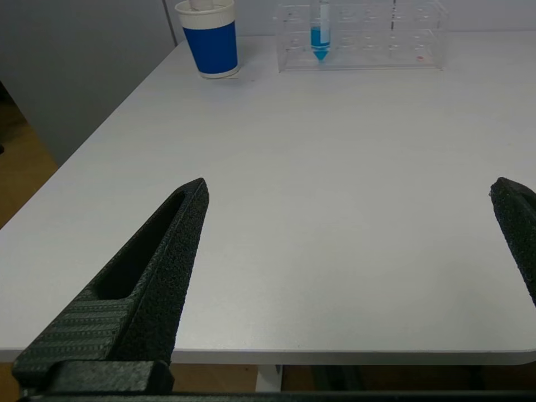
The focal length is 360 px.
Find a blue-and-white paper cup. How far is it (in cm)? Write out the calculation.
Pixel: (207, 25)
Edges: (188, 40), (235, 37)
Size in pixels = √((235 - 188)² + (40 - 37)²) = 47 px
Real size ≈ 6.4 cm
Distance = focal length · real size / size in pixels = 360 · 6.4 / 47 = 49.0 cm
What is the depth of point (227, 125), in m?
0.417
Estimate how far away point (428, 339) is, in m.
0.214
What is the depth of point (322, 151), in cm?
36.7
